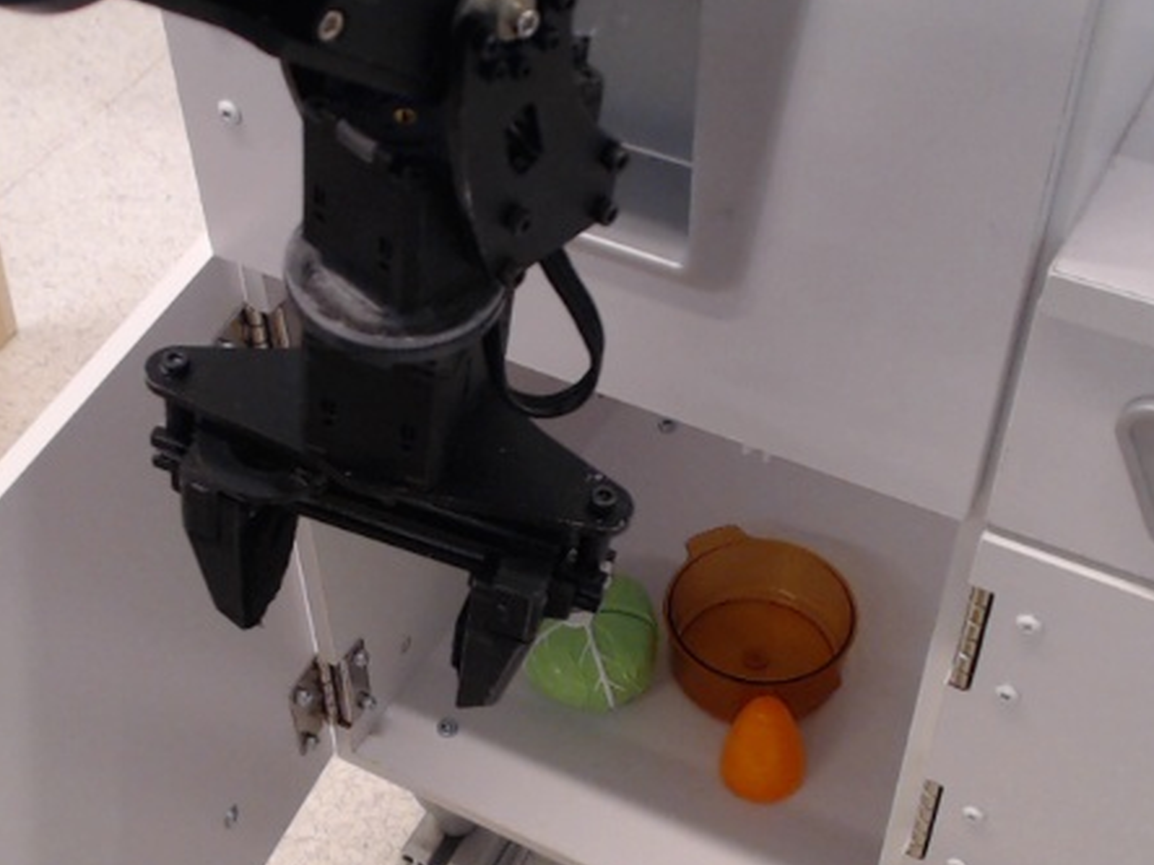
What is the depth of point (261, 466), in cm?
33.2
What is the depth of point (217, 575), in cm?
34.8
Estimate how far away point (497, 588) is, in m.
0.318
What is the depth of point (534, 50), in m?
0.233
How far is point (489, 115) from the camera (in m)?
0.234
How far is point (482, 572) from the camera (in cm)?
32.1
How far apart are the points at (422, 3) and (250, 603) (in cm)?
18.1
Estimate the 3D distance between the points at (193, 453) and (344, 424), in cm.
4.3
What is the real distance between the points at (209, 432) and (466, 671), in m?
0.076
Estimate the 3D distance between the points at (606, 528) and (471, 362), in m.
0.042
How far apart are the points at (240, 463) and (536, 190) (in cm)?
10.4
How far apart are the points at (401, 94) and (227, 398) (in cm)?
8.5
